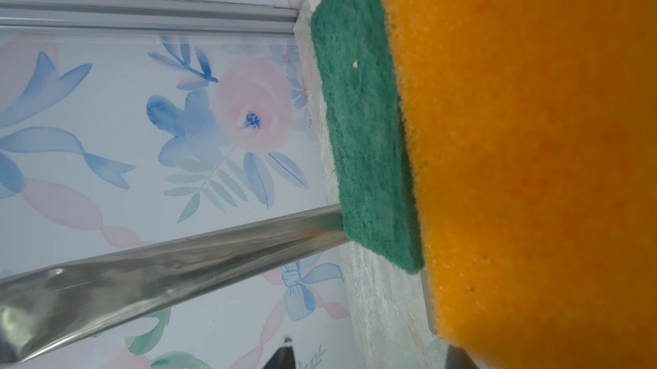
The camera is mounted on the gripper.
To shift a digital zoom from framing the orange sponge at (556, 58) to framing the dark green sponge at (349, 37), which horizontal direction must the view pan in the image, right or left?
left

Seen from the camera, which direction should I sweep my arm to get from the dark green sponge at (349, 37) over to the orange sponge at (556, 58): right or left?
right

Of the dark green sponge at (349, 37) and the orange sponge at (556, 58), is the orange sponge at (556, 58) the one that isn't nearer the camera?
no

